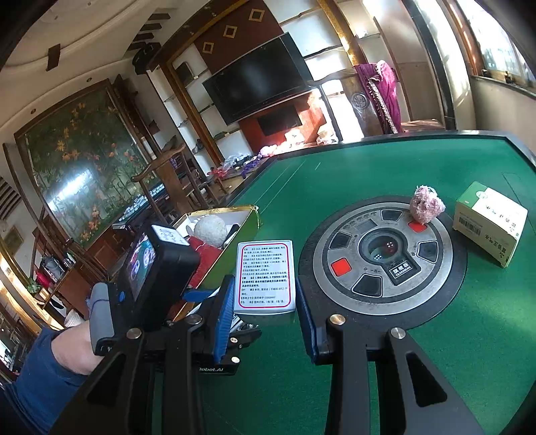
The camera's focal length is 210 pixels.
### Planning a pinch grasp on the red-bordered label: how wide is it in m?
0.035

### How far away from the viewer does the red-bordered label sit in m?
0.121

